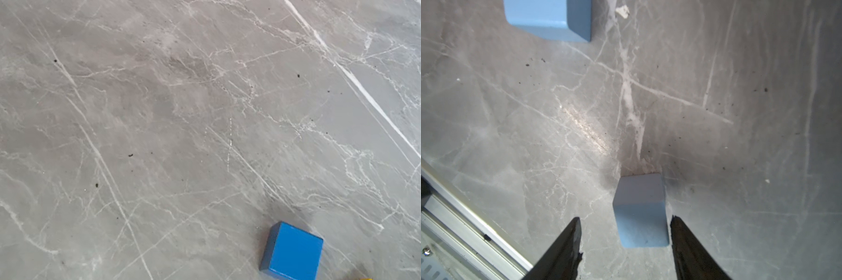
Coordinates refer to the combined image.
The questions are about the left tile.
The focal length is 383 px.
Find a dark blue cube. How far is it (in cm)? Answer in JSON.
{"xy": [292, 253], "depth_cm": 24.2}
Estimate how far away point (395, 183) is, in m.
0.301
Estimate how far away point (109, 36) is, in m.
0.321
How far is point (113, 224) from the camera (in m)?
0.264
